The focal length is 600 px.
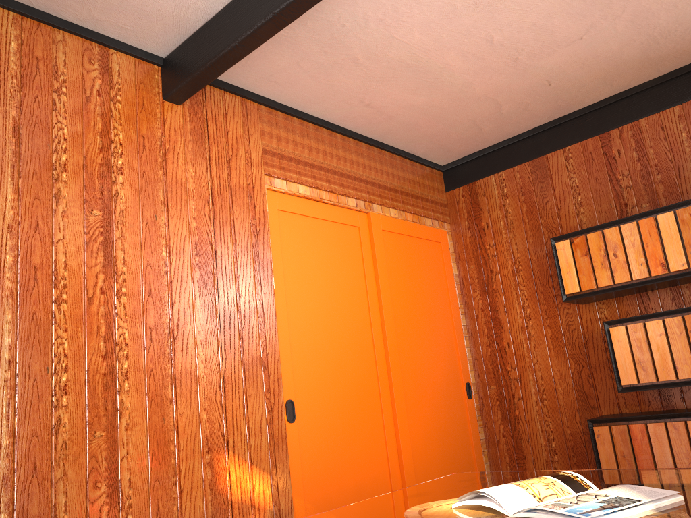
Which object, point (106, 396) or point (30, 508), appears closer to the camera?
point (30, 508)

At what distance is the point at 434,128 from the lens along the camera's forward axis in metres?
3.86

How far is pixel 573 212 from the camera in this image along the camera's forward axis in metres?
3.81

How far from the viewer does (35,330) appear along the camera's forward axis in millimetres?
2097

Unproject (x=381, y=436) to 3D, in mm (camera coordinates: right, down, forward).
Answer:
(203, 997, 3370)

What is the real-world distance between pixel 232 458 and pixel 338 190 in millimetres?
1655

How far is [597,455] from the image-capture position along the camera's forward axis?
3.28 meters

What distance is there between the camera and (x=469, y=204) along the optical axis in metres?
4.33

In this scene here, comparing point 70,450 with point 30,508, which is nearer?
point 30,508

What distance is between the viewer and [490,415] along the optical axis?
13.3 feet

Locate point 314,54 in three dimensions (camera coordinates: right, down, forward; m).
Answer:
(-0.15, -0.99, 2.91)

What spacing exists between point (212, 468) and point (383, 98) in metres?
2.15

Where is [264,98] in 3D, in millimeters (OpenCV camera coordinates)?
(-436, -866, 3233)

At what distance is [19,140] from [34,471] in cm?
118

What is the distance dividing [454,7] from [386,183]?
55.8 inches

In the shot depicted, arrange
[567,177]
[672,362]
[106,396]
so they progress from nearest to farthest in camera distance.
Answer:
1. [106,396]
2. [672,362]
3. [567,177]

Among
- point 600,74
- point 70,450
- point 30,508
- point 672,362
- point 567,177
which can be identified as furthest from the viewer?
point 567,177

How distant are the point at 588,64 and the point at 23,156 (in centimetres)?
284

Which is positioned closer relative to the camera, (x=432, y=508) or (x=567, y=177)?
(x=432, y=508)

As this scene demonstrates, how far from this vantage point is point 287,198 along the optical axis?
129 inches

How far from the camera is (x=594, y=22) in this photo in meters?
2.91

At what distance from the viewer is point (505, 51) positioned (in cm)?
307

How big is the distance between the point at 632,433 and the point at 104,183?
2.87 metres
